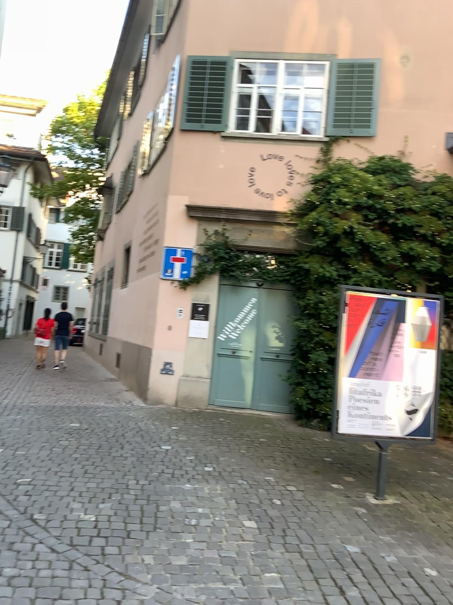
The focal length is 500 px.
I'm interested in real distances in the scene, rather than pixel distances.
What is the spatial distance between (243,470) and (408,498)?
5.04 ft

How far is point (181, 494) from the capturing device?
4.16 m

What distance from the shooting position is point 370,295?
4.76m

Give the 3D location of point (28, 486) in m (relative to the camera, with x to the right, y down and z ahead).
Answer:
(-1.55, 1.50, 3.96)

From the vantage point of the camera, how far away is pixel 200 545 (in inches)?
129

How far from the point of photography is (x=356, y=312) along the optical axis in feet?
15.5

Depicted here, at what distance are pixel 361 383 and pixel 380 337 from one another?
46 centimetres

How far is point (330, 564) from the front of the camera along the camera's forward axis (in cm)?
324

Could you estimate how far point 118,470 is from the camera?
4547 mm

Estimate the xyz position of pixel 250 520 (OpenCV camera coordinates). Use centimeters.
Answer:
(18, 168, 378)

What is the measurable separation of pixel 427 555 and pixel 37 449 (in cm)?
352

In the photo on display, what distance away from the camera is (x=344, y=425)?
15.2ft

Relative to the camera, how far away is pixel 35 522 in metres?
3.38

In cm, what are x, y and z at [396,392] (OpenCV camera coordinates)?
(160, 90, 470)

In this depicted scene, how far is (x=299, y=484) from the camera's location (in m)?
4.70
